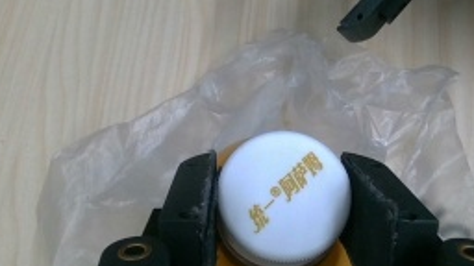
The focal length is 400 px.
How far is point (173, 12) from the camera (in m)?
0.318
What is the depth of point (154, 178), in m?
0.229
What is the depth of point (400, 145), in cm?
23.2
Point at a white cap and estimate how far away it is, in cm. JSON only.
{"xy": [284, 187], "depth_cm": 8.8}
